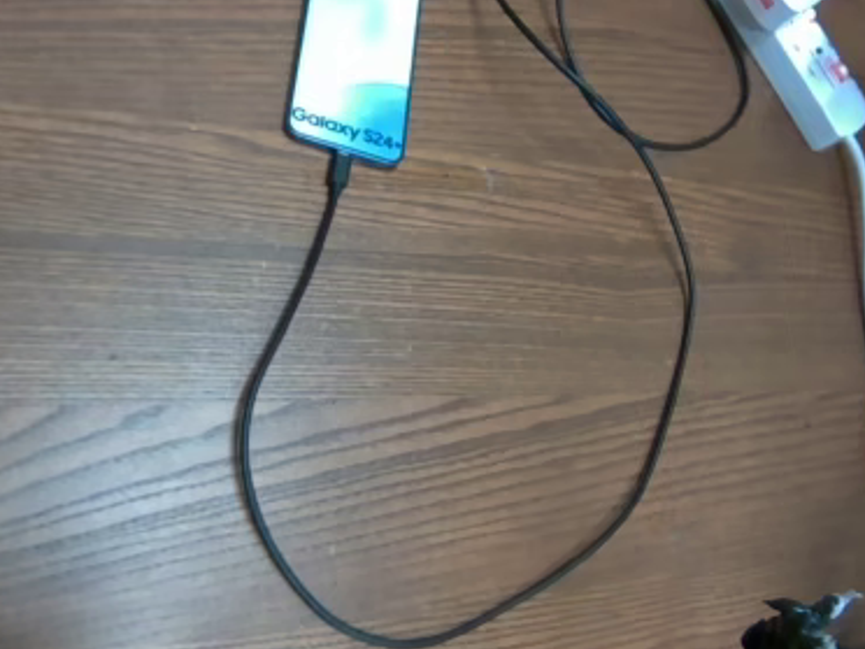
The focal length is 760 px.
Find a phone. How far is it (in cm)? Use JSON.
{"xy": [361, 36], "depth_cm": 47.3}
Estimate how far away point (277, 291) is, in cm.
42.5
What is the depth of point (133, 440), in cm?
38.1
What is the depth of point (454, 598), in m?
0.422
